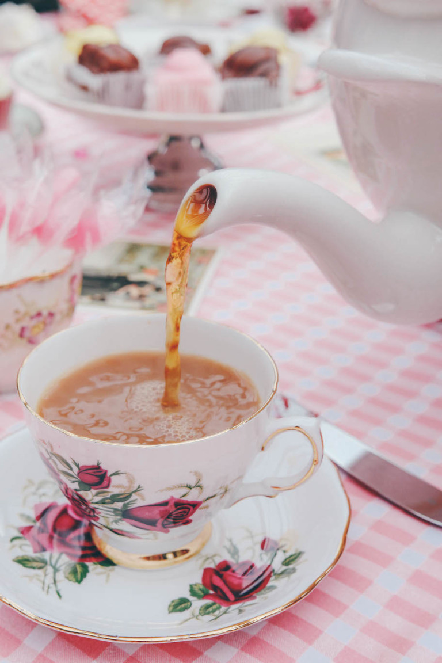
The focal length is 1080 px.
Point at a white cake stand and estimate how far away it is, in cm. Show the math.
Location: (173, 127)
Edge pixels: (14, 77), (322, 103)
Span in the image = sqrt((322 - 14)^2 + (103 - 77)^2) = 309 px
True span: about 21.3 cm
Depth = focal length * true span / span in the image = 1080 * 21.3 / 309 = 74.4 cm
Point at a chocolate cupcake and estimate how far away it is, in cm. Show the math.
Location: (109, 75)
Edge pixels: (78, 57), (143, 94)
Span in the image = sqrt((143 - 78)^2 + (94 - 57)^2) = 75 px
True span: about 5.3 cm
Depth = focal length * true span / span in the image = 1080 * 5.3 / 75 = 76.3 cm
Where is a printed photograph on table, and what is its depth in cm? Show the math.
Location: (140, 275)
Edge pixels: (83, 278), (212, 271)
Span in the image = sqrt((212 - 83)^2 + (278 - 271)^2) = 129 px
True span: about 7.8 cm
Depth = focal length * true span / span in the image = 1080 * 7.8 / 129 = 65.3 cm
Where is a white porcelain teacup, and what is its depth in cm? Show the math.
Location: (161, 475)
Edge pixels: (26, 411), (309, 475)
Span in the image = sqrt((309 - 26)^2 + (475 - 411)^2) = 290 px
True span: about 11.9 cm
Depth = focal length * true span / span in the image = 1080 * 11.9 / 290 = 44.3 cm
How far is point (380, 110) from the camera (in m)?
0.48
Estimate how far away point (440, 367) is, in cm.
57.4
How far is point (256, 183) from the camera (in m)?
0.43
